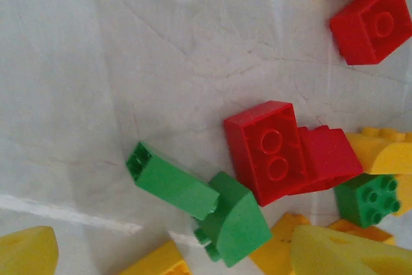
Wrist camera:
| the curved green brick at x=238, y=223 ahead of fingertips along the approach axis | 3.9 cm |
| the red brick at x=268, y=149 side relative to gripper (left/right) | right |
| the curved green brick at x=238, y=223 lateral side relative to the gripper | right |
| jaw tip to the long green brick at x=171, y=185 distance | 3.6 cm |
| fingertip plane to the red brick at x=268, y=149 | 6.5 cm |
